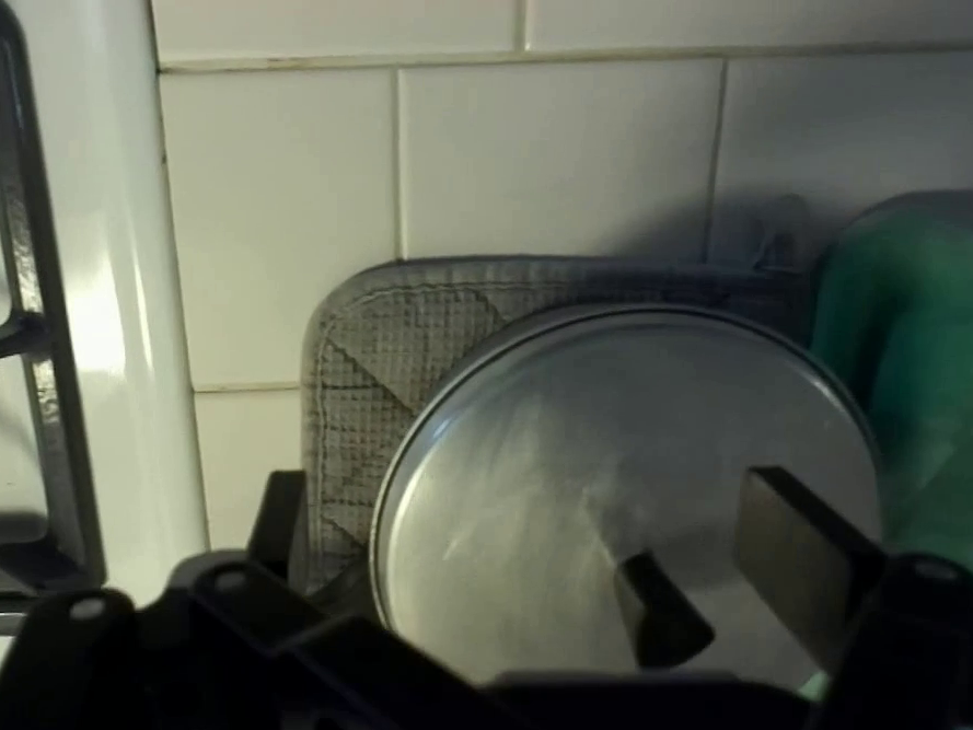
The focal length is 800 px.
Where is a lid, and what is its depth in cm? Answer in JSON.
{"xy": [588, 439], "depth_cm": 23.4}
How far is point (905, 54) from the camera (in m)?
0.273
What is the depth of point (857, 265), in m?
0.281
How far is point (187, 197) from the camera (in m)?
0.287
